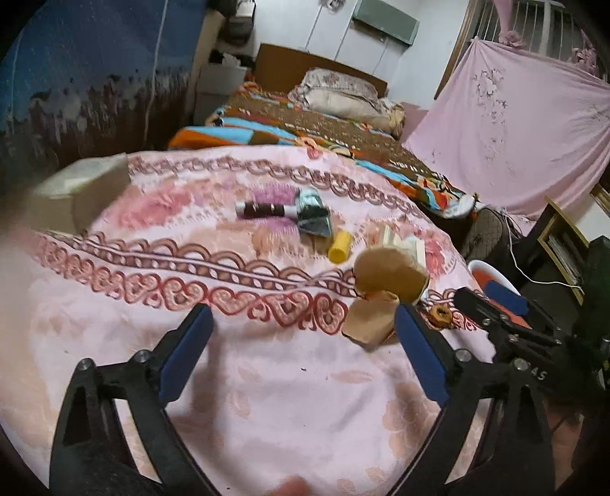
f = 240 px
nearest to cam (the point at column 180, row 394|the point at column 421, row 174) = the point at column 180, row 394
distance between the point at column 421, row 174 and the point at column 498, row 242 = 55.4 cm
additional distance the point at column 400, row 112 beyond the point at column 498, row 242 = 115.6 cm
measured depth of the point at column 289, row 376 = 11.0 cm
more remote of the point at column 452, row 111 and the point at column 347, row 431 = the point at column 452, row 111
